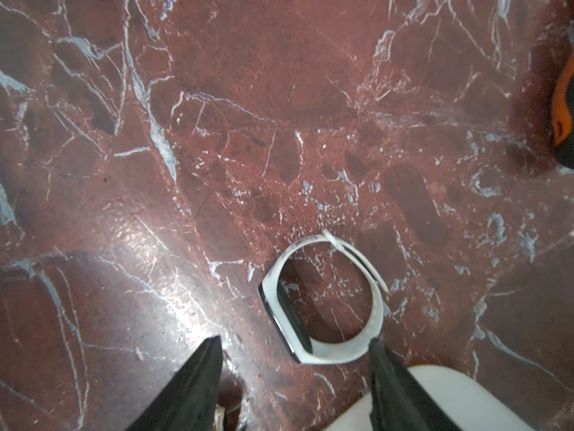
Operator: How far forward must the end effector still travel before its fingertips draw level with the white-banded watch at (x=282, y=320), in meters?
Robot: roughly 0.027 meters
